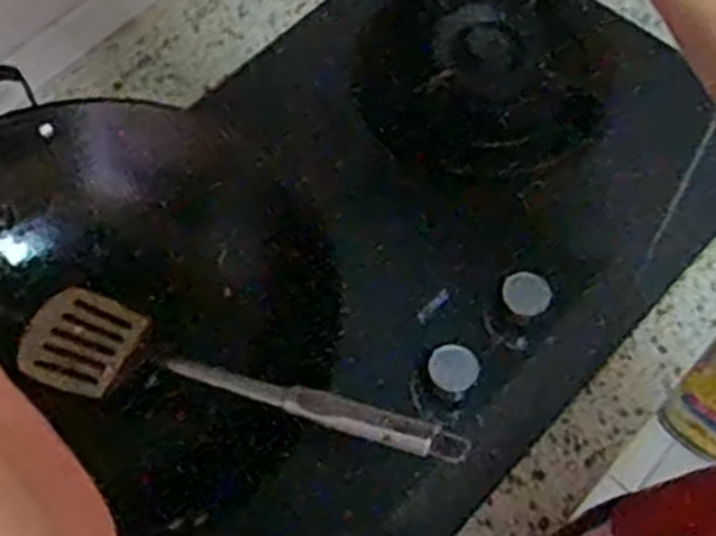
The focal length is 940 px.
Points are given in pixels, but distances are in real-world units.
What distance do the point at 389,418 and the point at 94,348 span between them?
257 millimetres

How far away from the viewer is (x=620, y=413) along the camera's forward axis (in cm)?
74.7

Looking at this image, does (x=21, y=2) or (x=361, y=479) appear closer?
(x=361, y=479)

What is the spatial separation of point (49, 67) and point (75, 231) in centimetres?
18.5

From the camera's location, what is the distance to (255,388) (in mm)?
605

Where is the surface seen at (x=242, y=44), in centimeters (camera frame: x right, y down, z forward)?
(-11.4, -22.2, 93.2)

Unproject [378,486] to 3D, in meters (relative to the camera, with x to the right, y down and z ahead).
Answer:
(0.015, 0.167, 0.713)

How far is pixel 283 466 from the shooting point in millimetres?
710

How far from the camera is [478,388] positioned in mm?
749

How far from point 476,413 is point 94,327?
0.995 ft

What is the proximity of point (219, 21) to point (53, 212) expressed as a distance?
12.59 inches

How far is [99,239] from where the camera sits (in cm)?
72.9

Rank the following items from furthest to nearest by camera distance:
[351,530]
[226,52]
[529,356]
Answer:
[226,52] → [529,356] → [351,530]

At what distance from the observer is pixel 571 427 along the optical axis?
0.743 metres

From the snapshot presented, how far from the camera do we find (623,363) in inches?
30.33

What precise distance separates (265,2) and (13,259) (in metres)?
0.400

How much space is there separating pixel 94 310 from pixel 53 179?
0.341 ft

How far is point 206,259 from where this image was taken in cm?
73.8

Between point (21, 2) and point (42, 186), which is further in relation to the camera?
point (21, 2)

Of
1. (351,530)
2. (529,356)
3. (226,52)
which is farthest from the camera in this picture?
(226,52)

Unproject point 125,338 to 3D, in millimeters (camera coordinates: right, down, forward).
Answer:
(-173, 53, 703)

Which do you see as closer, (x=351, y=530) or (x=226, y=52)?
(x=351, y=530)

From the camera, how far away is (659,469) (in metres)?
1.518
